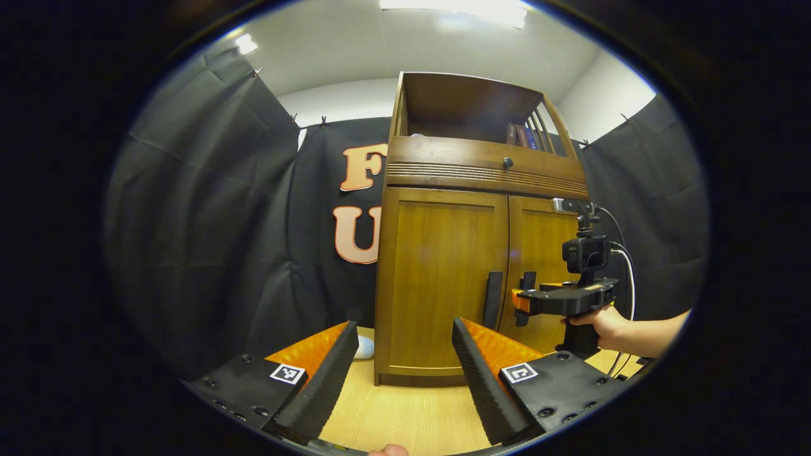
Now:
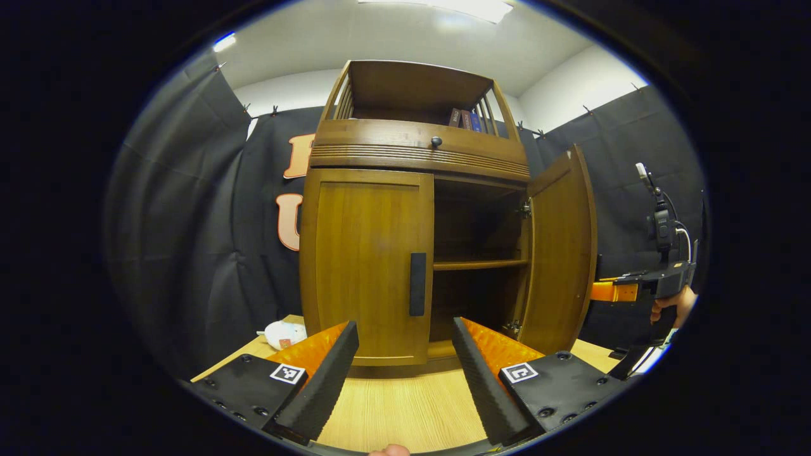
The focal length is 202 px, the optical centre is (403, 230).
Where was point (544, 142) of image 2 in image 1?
[591, 153]
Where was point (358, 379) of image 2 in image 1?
[418, 388]
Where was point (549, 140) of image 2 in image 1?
[595, 151]
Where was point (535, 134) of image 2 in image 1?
[580, 144]
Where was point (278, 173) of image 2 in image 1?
[334, 185]
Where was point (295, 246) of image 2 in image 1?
[354, 258]
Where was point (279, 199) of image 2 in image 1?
[336, 211]
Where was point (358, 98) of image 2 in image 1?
[413, 111]
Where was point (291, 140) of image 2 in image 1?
[346, 152]
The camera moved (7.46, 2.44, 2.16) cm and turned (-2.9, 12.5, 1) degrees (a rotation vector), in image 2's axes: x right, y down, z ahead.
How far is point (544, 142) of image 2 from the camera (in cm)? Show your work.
Match in image 1: (591, 153)
Lens distortion: too large to triangulate
Depth ≈ 116.1 cm
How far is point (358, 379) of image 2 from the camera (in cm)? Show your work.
Match in image 1: (418, 388)
Lens distortion: too large to triangulate
Depth ≈ 41.9 cm
